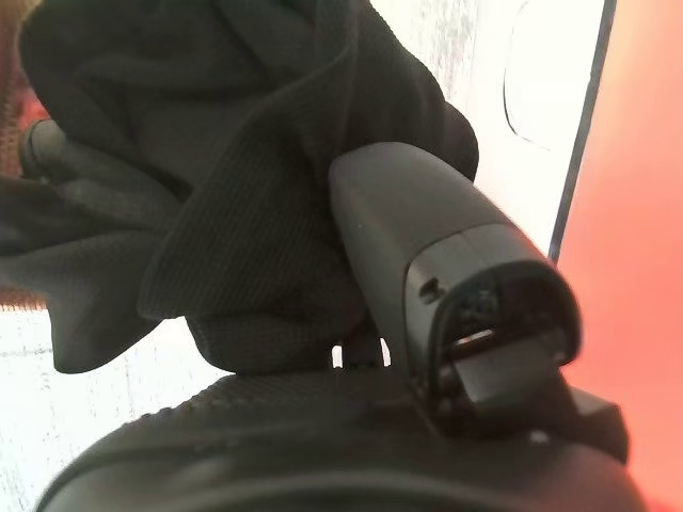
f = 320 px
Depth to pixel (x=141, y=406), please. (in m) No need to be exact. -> 0.78 m
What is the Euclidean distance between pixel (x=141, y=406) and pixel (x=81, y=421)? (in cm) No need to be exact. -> 12 cm
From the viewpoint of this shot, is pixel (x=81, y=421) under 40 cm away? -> No
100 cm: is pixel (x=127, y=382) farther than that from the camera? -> No
